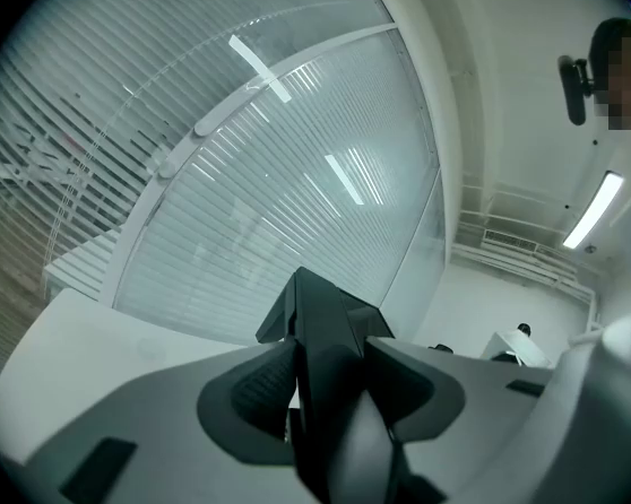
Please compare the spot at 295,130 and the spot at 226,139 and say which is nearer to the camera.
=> The spot at 226,139 sits closer.
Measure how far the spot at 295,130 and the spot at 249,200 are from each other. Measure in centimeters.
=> Straight line: 20.8 cm.
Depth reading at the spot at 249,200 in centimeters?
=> I'd estimate 35.9 cm.
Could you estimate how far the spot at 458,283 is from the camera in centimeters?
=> I'd estimate 218.1 cm.
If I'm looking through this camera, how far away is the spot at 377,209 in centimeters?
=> Roughly 65.9 cm.
